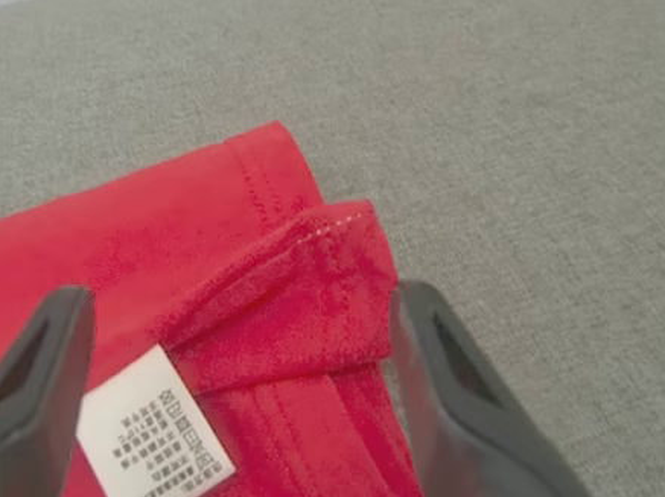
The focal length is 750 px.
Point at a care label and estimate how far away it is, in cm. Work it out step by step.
Location: (148, 440)
Edge pixels: (95, 471), (200, 409)
Span in pixels = √((200 - 95)² + (471 - 409)²) = 122 px
True span ≈ 2.5 cm
Depth = focal length · true span / span in pixels = 750 · 2.5 / 122 = 15.4 cm
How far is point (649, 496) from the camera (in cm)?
14.5
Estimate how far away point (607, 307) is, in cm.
17.5
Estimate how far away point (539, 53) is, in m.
0.252
